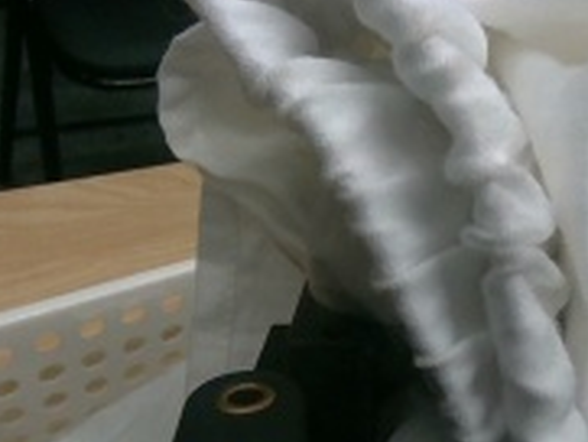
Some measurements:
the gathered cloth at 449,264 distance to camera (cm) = 7.1
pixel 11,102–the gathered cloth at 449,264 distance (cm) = 108.2
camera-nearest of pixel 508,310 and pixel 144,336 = pixel 508,310
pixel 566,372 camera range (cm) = 6.3
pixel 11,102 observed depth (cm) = 106.1
